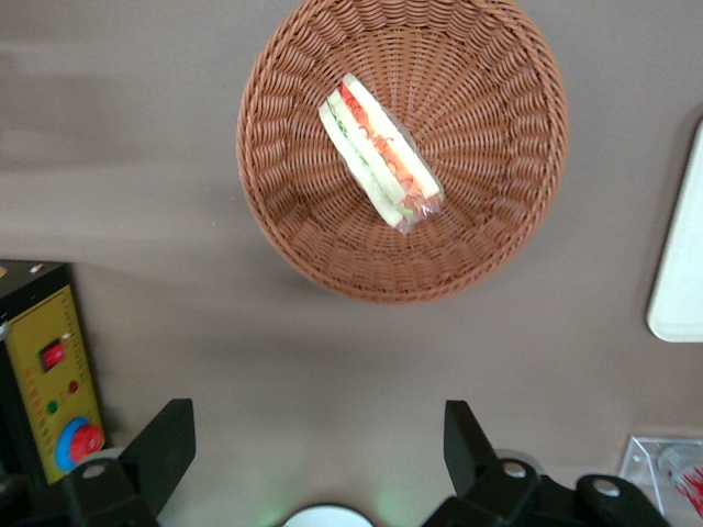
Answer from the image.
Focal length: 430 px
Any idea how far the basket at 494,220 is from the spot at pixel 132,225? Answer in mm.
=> 389 millimeters
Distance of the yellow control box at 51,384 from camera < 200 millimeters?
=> No
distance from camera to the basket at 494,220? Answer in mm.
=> 427 millimeters
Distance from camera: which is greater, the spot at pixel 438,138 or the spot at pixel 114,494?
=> The spot at pixel 438,138
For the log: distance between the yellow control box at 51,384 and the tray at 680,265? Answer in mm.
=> 698 millimeters
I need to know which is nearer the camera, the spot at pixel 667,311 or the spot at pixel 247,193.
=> The spot at pixel 247,193
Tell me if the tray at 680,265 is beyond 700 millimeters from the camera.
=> No
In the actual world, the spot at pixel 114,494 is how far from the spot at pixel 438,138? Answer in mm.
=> 388 millimeters
